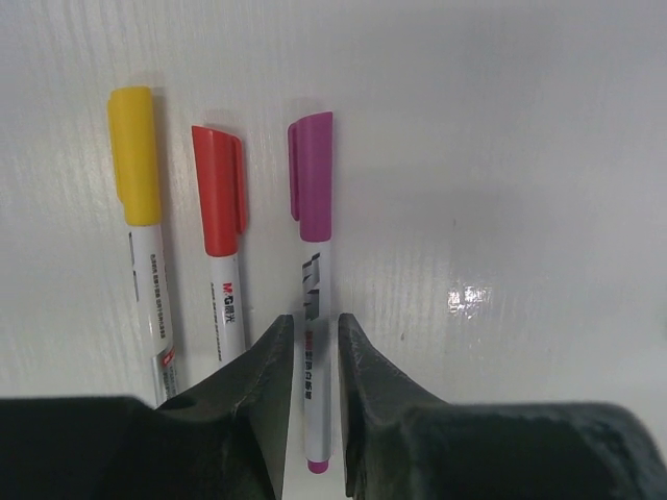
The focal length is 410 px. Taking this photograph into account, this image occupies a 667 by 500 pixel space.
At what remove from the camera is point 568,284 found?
164 mm

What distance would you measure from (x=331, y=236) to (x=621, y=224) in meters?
0.12

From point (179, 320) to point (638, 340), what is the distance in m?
0.19

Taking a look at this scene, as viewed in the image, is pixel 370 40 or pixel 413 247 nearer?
pixel 370 40

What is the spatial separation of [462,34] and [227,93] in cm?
7.9

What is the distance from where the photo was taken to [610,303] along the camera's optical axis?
0.555 feet

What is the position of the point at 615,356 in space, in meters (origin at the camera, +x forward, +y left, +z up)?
(0.177, -0.122, -0.046)

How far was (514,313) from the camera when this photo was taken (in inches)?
6.49

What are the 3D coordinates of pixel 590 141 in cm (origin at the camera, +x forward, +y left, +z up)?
(14.8, -9.3, 4.1)

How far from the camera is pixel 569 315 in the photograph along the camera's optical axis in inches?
6.62

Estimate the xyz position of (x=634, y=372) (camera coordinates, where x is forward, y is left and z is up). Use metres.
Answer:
(0.181, -0.134, -0.054)

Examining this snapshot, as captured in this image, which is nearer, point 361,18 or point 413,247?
point 361,18

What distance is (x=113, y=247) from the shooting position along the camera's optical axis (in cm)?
13.9

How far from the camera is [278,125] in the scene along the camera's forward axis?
13.4 cm

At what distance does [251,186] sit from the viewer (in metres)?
0.14

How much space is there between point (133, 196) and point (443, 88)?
10.7 centimetres

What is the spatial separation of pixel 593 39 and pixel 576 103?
0.02 meters

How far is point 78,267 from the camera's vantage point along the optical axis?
0.457ft

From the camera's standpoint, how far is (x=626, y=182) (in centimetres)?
15.4

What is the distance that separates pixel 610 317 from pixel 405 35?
14.2cm

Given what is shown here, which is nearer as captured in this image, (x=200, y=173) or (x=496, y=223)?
(x=200, y=173)
